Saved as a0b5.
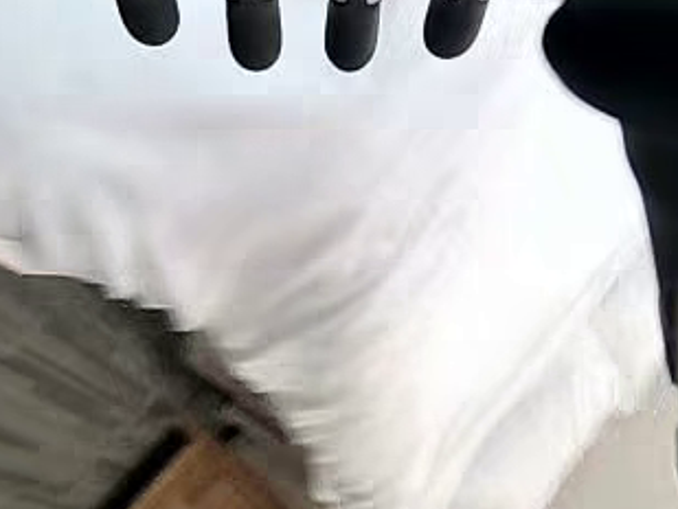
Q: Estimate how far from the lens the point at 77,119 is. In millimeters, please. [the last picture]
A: Close to 327 mm.
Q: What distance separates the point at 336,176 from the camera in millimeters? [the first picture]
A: Somewhere near 405 mm.
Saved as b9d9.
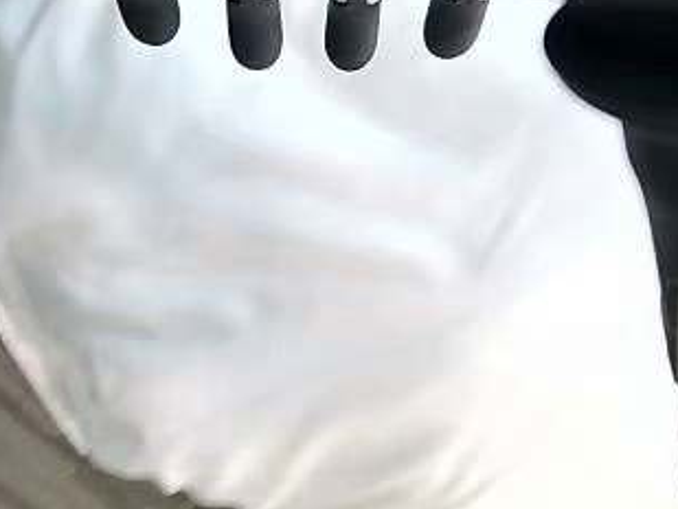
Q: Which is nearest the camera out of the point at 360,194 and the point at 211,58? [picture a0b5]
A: The point at 211,58 is closest.
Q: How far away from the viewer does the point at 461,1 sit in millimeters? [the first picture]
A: 155 mm from the camera.
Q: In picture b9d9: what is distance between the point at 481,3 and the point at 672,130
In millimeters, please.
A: Around 112 mm.
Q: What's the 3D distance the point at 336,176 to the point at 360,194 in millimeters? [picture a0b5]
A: About 22 mm, straight-line.
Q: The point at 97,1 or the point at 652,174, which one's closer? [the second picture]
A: Closer: the point at 652,174
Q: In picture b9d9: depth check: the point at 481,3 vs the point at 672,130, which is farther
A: The point at 481,3 is further away.
